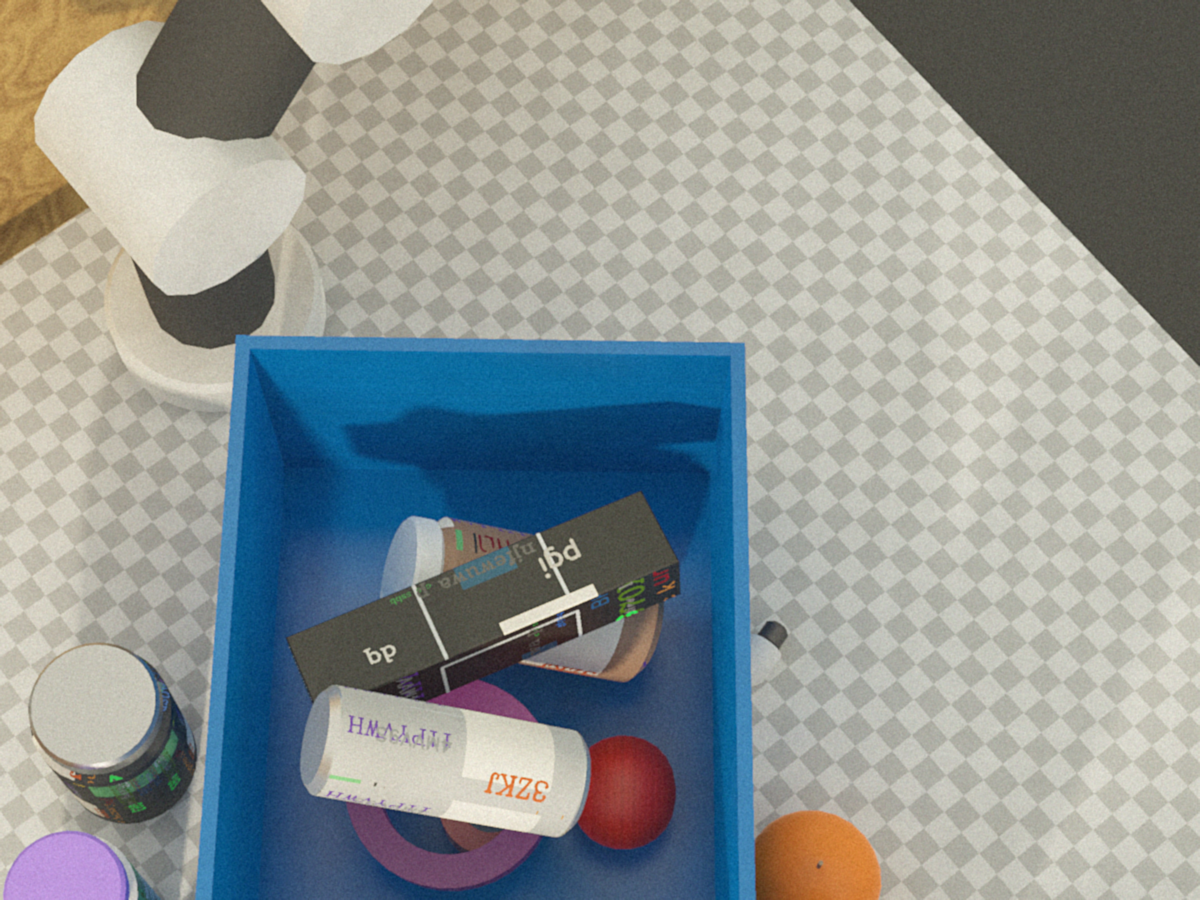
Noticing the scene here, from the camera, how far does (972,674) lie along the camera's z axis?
128.5 centimetres

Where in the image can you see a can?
(444,761)

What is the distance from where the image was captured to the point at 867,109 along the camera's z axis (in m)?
1.42

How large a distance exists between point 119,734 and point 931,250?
22.31 inches

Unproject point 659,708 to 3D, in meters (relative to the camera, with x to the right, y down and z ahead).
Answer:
(0.033, 0.144, 1.271)

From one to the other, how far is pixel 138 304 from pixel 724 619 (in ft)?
1.30

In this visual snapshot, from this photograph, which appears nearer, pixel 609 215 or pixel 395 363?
pixel 395 363

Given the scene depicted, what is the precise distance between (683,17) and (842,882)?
22.28 inches

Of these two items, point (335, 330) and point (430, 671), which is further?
point (335, 330)

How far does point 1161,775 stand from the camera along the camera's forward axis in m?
1.27

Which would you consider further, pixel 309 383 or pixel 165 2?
pixel 165 2

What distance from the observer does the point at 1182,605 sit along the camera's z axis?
1.30m

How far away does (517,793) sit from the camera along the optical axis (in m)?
1.10

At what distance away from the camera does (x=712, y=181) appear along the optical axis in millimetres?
1398

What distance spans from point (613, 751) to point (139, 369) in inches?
13.97

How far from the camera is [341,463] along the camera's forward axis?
131.3cm

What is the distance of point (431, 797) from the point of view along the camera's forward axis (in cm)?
109.2

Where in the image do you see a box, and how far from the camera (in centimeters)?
(496, 608), 114.4 centimeters

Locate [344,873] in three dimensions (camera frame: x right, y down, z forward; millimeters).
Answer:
(-138, 228, 1234)
